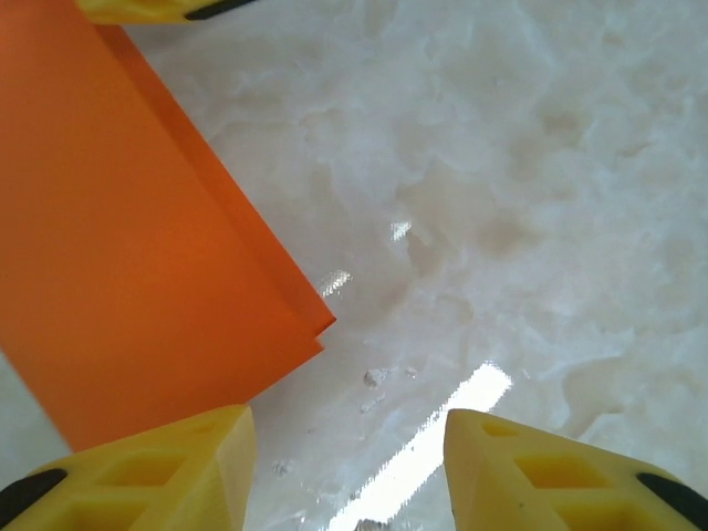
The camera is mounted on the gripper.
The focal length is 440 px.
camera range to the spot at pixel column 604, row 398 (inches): 7.5
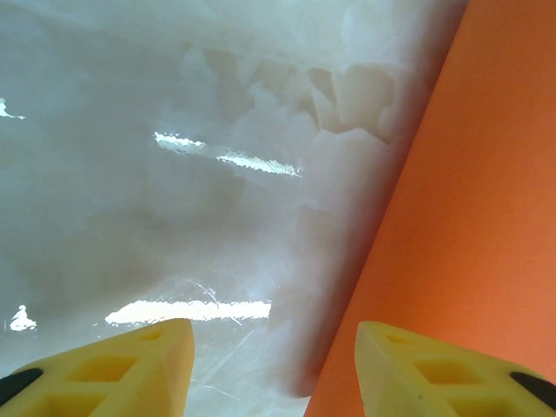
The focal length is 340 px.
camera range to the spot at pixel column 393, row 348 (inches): 2.9
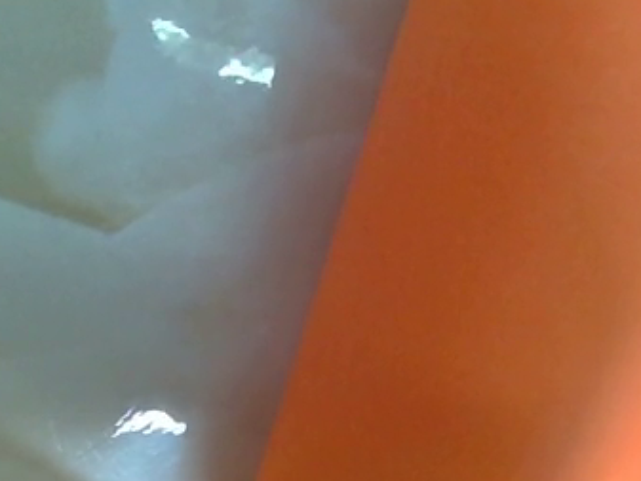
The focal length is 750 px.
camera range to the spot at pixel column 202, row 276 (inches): 3.2
